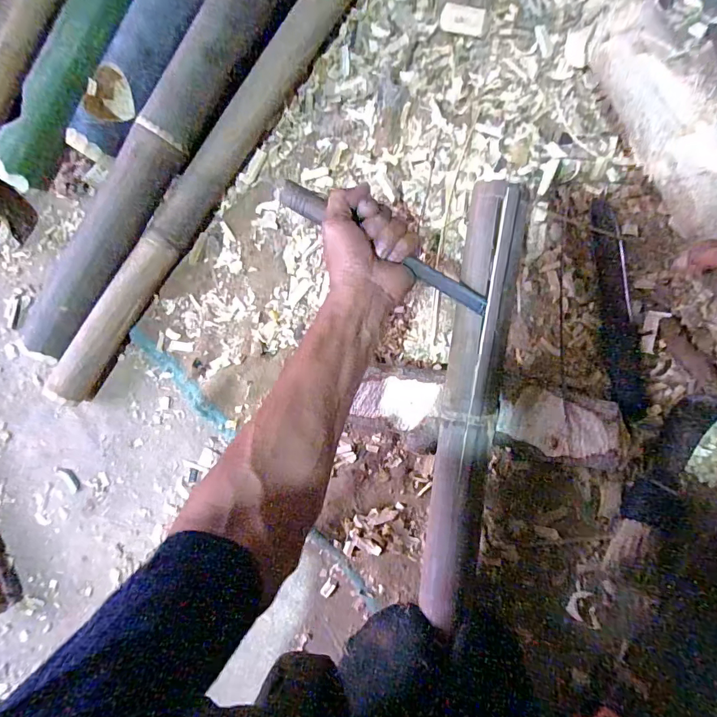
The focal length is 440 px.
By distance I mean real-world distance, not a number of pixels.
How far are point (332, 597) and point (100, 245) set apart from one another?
0.510 metres

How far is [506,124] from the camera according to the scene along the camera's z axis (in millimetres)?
550

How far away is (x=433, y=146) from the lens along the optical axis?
56.6cm

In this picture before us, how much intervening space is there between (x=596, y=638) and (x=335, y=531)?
0.308 m

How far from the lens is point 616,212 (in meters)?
0.528

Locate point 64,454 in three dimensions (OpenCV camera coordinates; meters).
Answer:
(-0.391, 0.131, 0.582)

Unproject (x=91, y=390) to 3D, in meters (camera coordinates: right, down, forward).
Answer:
(-0.351, 0.045, 0.580)

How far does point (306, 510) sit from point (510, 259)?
0.301m

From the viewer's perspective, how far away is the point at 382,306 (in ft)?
1.364

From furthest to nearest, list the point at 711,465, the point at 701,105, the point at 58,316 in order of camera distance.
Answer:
the point at 58,316 > the point at 711,465 > the point at 701,105

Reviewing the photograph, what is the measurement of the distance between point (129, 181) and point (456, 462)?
1.617ft

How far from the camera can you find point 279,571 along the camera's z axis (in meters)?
0.309

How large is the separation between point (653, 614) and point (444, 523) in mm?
255

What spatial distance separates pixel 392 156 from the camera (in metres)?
0.574

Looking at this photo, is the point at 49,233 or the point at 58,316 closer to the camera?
the point at 58,316

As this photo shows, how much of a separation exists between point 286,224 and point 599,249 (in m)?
0.378

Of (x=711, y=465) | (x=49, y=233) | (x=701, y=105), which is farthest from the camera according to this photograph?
(x=49, y=233)

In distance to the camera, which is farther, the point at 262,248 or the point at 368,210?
the point at 262,248

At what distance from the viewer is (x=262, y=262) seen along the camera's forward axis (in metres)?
0.575

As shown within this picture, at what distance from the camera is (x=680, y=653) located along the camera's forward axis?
442mm

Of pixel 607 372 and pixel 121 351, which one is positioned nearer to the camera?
pixel 607 372

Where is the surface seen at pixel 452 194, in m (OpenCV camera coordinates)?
(0.115, -0.196, 0.552)

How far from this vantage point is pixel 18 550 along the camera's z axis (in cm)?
56.6
